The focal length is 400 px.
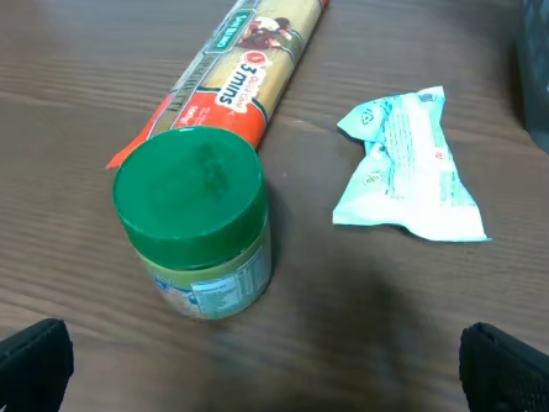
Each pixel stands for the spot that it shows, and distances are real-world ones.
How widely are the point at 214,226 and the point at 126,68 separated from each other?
0.926 feet

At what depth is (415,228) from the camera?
0.228 meters

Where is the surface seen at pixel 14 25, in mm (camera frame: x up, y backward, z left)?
(204, -437, 293)

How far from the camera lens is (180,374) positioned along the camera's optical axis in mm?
201

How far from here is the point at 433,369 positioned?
19.9cm

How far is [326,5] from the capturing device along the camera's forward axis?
1.417 feet

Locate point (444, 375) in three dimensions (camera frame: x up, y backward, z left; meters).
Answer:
(-0.083, -0.197, -0.083)

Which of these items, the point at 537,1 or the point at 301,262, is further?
the point at 537,1

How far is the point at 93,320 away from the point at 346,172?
18.5 centimetres

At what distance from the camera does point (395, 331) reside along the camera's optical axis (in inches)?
8.33

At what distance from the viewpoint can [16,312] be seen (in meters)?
0.224

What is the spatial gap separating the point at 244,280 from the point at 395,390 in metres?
0.089

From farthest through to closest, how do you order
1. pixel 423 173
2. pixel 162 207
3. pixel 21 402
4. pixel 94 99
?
pixel 94 99 → pixel 423 173 → pixel 162 207 → pixel 21 402

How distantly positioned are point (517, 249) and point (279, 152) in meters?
0.165

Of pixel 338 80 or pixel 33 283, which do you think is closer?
pixel 33 283

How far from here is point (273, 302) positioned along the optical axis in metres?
0.223

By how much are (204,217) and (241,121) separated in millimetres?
129

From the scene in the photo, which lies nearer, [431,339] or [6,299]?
[431,339]

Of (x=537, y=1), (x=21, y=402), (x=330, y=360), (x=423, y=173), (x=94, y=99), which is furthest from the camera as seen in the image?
(x=94, y=99)

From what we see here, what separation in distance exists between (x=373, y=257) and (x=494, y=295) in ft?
0.220

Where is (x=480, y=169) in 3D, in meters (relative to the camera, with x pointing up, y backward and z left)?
(0.025, -0.279, -0.142)

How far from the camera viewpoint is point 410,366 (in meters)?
0.200

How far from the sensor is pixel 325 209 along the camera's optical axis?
262mm
